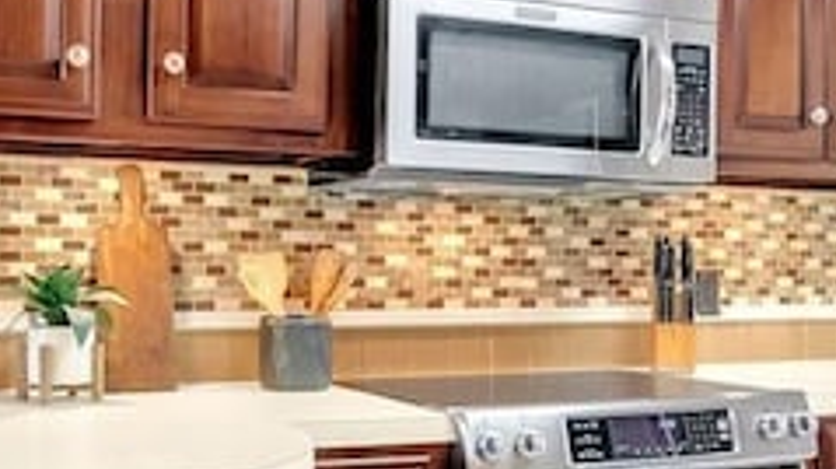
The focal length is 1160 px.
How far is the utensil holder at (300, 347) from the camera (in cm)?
231.8
